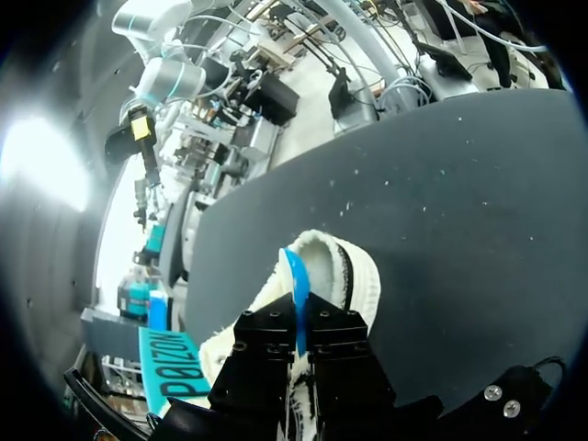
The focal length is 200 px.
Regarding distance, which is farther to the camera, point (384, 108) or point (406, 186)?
point (384, 108)

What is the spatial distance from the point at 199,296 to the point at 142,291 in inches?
56.75

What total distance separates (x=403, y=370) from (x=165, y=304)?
136.9cm

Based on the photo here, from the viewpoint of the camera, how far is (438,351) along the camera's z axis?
0.089 meters

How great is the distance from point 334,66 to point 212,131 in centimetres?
141.0

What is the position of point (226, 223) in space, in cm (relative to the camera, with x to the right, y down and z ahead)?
(-15.9, -0.5, 40.1)

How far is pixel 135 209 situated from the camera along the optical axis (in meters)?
1.012

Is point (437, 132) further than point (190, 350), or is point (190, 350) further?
point (190, 350)

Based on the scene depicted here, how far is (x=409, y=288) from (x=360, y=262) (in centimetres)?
4.5

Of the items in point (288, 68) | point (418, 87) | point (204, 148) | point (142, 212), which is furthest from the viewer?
point (204, 148)

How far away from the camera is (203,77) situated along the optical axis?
13.41 inches

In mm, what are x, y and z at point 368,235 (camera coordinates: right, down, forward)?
(60, 8, 162)

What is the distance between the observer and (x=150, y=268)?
396.9 centimetres

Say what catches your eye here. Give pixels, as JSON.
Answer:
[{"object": "thin blue insole", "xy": [296, 277]}]

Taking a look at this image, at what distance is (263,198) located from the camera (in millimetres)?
313

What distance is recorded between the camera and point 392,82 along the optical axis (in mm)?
635

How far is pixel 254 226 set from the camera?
307 millimetres

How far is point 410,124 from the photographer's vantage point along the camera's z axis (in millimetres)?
154
